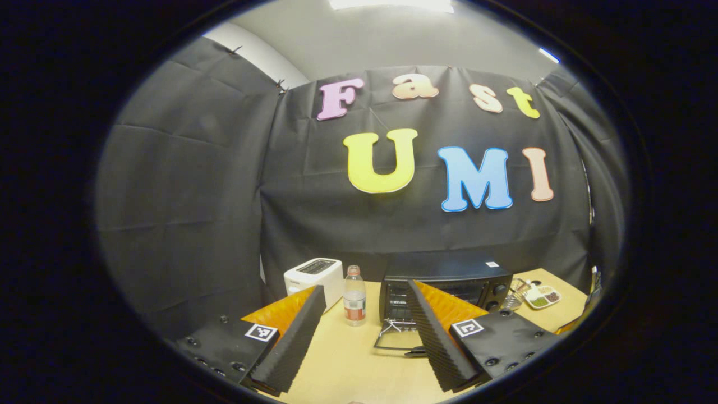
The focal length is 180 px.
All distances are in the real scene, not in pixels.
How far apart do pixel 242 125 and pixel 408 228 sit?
1.066 meters

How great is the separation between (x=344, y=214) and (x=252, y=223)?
48.5cm

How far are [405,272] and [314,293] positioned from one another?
0.375 meters

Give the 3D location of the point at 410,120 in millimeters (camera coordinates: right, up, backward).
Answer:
(252, 475, -772)

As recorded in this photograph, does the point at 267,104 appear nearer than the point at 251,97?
No

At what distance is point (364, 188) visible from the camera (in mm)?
783

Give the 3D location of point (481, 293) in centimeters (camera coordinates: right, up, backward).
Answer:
(31.3, -25.9, -33.2)

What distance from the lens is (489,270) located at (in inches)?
14.10

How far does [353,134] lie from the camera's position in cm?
84.0

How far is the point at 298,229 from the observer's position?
2.829ft

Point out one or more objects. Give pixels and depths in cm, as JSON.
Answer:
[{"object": "oven", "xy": [449, 280], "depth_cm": 36.0}]

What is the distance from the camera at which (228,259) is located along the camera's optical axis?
2.060ft

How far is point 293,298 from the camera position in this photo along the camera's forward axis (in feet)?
0.368

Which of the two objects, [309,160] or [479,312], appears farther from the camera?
[309,160]

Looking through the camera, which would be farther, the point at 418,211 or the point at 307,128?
the point at 307,128

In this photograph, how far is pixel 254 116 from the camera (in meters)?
0.838

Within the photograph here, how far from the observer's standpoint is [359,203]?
79.4 cm

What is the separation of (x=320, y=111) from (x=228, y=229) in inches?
35.04
